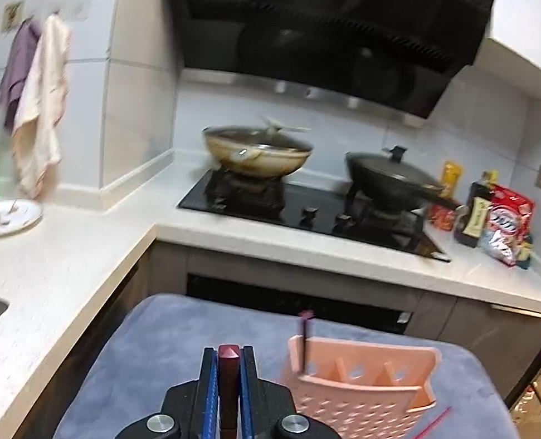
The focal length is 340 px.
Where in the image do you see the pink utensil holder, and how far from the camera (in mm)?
(360,390), 282 mm

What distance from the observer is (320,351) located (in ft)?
1.122

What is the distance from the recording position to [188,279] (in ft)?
2.618

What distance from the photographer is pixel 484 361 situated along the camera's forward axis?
0.886m

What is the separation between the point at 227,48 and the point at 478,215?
99.6 cm

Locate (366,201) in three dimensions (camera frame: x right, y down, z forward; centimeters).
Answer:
(31.3, -6.3, 109.1)

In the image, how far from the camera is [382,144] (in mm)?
1250

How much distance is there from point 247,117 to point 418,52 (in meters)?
0.652

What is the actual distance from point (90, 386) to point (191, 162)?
3.389 ft

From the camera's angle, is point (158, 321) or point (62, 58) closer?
point (158, 321)

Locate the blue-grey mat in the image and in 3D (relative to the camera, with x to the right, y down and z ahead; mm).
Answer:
(136, 353), at (-189, 188, 435)

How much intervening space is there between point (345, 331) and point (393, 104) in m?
0.860

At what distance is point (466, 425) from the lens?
41.1cm

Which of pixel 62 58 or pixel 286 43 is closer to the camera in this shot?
pixel 62 58

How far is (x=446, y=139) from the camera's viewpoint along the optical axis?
1.228 meters

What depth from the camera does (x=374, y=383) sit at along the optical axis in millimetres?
361

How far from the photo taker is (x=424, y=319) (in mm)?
829

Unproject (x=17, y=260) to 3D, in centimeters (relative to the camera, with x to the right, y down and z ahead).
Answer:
(-44.2, 5.8, 48.1)

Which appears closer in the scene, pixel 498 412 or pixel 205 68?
pixel 498 412
